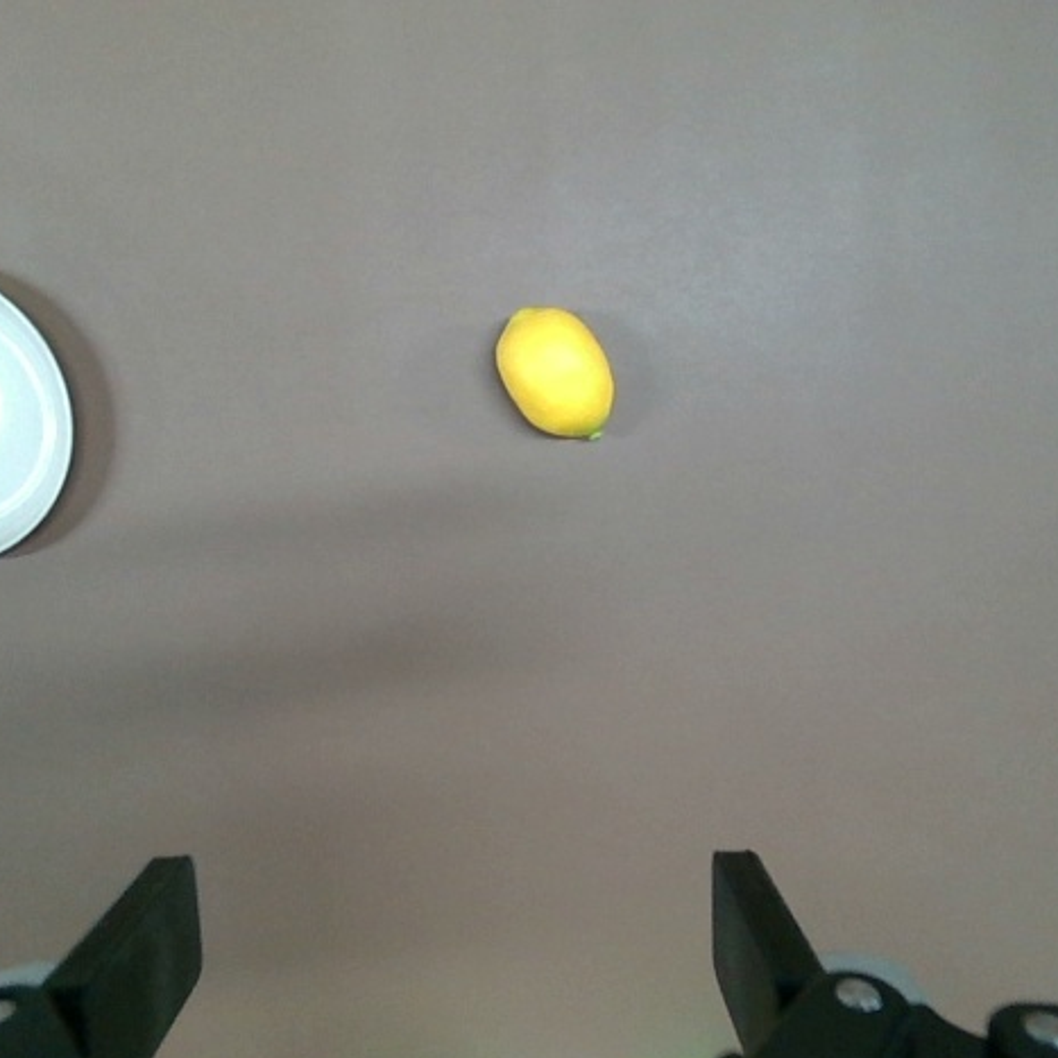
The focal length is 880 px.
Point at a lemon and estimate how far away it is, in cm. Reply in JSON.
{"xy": [551, 361], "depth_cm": 51.5}
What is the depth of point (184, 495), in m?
0.590
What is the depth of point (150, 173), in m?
0.557
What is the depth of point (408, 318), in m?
0.568
